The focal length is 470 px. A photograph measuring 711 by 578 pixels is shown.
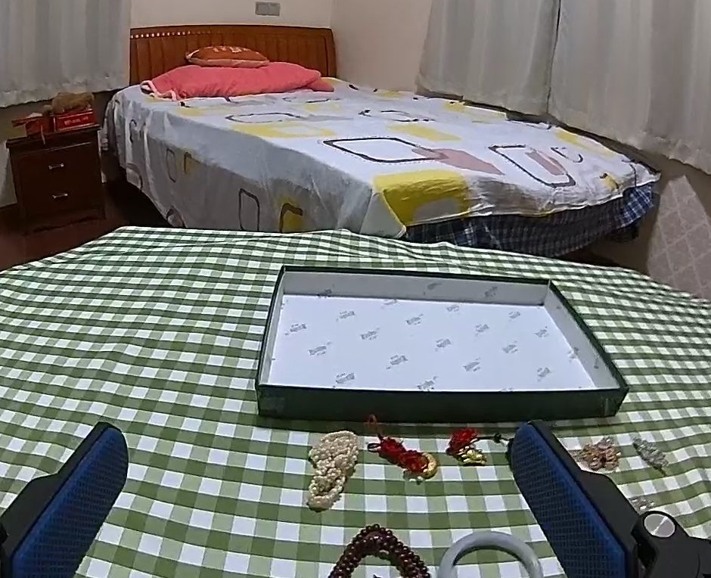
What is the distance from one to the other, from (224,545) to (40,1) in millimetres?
2533

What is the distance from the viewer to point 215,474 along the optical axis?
0.304 m

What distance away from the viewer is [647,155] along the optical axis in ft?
5.097

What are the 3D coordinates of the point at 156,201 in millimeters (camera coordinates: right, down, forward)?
(-744, -334, 1633)

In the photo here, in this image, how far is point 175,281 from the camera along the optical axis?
1.793 feet

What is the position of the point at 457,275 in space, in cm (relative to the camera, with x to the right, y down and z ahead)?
(12.1, -1.6, 54.5)

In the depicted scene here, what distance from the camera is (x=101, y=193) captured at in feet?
6.586

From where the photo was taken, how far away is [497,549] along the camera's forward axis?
26.4cm

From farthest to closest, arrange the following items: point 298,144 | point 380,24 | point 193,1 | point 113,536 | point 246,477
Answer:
point 380,24, point 193,1, point 298,144, point 246,477, point 113,536

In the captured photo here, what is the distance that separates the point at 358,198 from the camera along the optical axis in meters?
0.766

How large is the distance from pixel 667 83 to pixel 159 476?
75.28 inches

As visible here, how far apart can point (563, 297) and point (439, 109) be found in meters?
1.599

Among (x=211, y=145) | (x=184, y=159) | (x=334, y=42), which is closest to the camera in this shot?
(x=211, y=145)

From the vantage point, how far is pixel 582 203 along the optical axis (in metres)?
1.196

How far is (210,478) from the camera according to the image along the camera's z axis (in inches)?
11.86

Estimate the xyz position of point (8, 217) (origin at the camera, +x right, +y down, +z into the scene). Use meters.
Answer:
(-1.836, -0.395, 1.970)

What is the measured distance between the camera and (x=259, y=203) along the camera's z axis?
3.309 ft

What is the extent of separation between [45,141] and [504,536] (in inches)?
88.13

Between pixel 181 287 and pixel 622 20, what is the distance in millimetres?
1839

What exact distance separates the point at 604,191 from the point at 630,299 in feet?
2.808

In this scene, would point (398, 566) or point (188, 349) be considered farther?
point (188, 349)

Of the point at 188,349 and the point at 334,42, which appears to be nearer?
the point at 188,349

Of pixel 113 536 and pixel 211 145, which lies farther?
pixel 211 145
